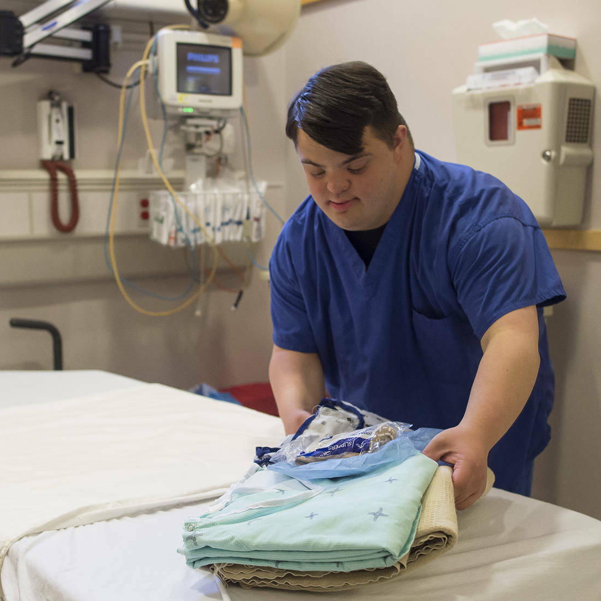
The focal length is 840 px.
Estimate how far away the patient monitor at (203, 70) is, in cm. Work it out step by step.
Endpoints: (156, 70), (242, 70)
True size ~ 29.2 cm
Size in pixels = 242 - 156 = 86 px
Depth = focal length * true size / size in pixels = 840 * 29.2 / 86 = 285.2 cm
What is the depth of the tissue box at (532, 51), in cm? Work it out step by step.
Endpoints: (478, 55), (575, 45)
True size ~ 27.9 cm
Size in pixels = sqrt((575 - 478)**2 + (55 - 45)**2) = 98 px
Depth = focal length * true size / size in pixels = 840 * 27.9 / 98 = 239.1 cm
